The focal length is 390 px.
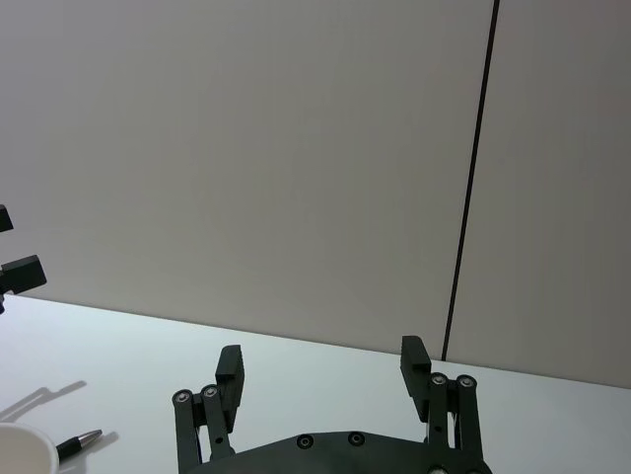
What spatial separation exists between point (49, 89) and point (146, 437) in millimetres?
373

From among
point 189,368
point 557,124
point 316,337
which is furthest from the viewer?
point 316,337

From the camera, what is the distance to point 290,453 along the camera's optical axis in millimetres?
99

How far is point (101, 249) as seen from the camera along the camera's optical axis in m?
0.476

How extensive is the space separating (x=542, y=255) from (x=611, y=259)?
5.3 centimetres

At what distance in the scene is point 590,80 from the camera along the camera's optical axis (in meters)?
0.292

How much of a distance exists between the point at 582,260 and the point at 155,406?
405 millimetres

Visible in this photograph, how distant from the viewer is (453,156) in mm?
338

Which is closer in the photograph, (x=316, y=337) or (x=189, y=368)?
(x=189, y=368)

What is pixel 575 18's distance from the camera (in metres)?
0.281

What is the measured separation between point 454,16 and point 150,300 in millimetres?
441

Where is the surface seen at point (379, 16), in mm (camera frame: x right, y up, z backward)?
(53, 181, -315)

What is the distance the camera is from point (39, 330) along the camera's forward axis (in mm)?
455

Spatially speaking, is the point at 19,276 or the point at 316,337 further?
the point at 316,337

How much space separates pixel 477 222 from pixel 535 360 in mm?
157

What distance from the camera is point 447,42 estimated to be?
0.309 m

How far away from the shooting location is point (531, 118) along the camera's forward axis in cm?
31.1

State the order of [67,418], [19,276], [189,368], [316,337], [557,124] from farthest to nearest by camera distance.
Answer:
1. [316,337]
2. [189,368]
3. [67,418]
4. [557,124]
5. [19,276]

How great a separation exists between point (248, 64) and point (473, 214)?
247 mm

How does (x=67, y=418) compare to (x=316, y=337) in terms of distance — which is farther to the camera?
(x=316, y=337)

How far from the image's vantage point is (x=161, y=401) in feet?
1.176

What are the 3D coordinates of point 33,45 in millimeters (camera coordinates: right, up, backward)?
(-295, 201, -405)

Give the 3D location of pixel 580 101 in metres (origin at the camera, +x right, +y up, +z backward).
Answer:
(0.206, 0.105, -0.298)
